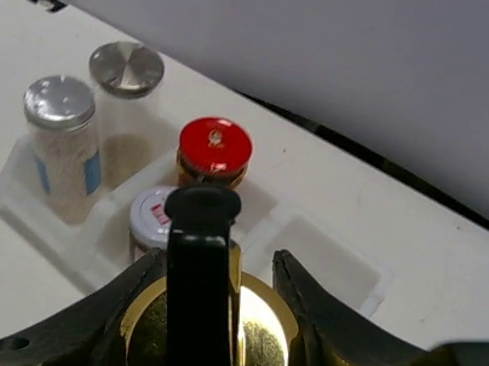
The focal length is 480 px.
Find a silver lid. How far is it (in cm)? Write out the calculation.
Location: (127, 70)
Edge pixels: (94, 53), (158, 85)
Apparent span = sqrt((158 - 94)**2 + (85 - 53)**2) = 72 px
Physical span ~ 6.8 cm
Depth = focal length * physical span / apparent span = 480 * 6.8 / 72 = 45.3 cm
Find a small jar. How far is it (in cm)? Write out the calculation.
Location: (61, 115)
Edge pixels: (35, 156), (98, 142)
Apparent span = sqrt((98 - 35)**2 + (156 - 142)**2) = 65 px
Physical span ~ 5.7 cm
Depth = focal length * physical span / apparent span = 480 * 5.7 / 65 = 42.1 cm
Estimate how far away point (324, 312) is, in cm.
9.3
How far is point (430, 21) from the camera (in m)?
0.519
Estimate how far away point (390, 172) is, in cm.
66.6
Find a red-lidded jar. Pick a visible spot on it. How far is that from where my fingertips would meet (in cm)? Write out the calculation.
Where the fingertips would meet: pixel (219, 260), depth ~ 14.9 cm
Red-lidded jar: pixel (217, 149), depth ~ 41.7 cm
Ahead = object depth - fingertip depth = 41.7 - 14.9 = 26.8 cm
Right of the fingertips ~ -1.4 cm
Down from the fingertips ~ -6.8 cm
Total distance = sqrt(ahead**2 + right**2 + down**2) = sqrt(26.8**2 + (-1.4)**2 + (-6.8)**2) = 27.7 cm
